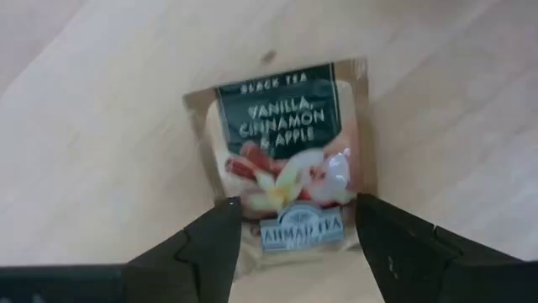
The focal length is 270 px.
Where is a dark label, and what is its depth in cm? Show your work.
Position in the image: (279, 108)
Edge pixels: (223, 127), (338, 104)
Size in the image = sqrt((338 - 223)**2 + (127 - 104)**2) = 117 px
True size ~ 4.0 cm
Distance = focal length * true size / size in the image = 270 * 4.0 / 117 = 9.2 cm
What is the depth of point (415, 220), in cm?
7.9
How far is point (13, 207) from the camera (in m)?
0.110
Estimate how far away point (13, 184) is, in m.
0.108
